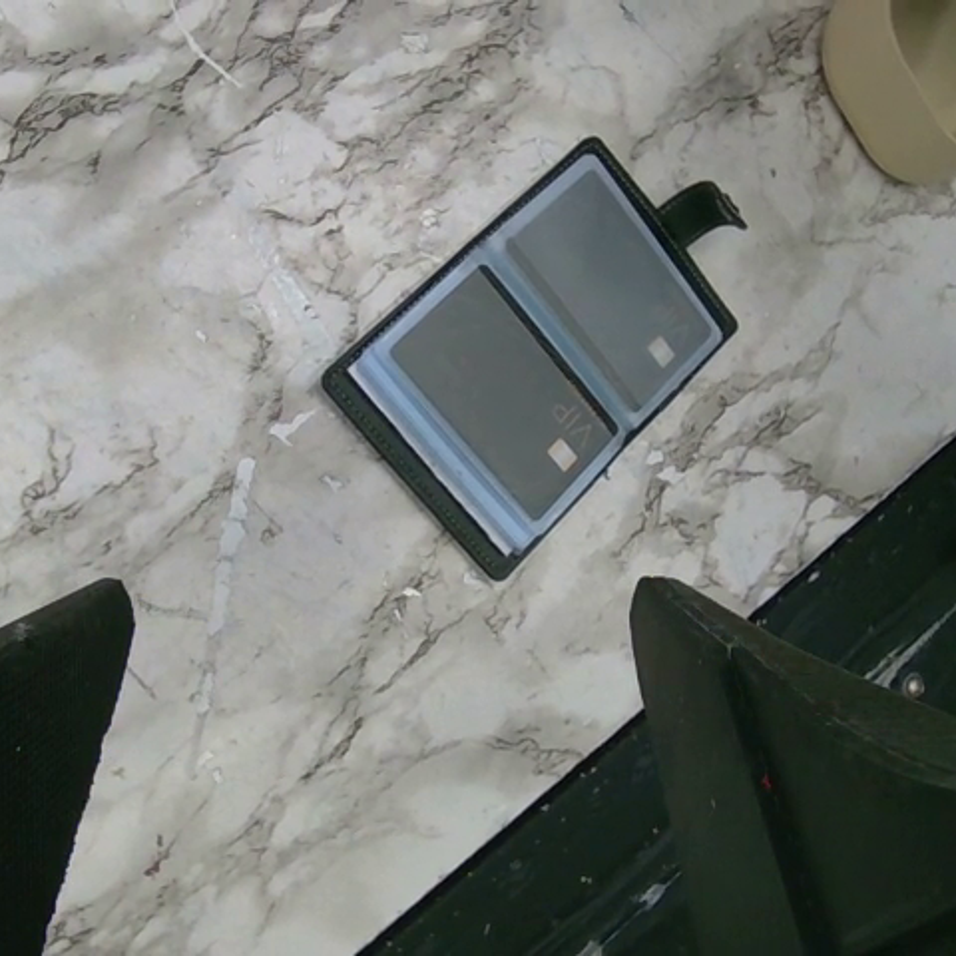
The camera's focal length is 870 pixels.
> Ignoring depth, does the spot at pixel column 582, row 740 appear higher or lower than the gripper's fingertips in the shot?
lower
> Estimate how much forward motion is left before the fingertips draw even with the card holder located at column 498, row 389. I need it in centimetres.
15.6
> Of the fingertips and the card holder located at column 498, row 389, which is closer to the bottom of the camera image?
the fingertips
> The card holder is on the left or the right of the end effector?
right
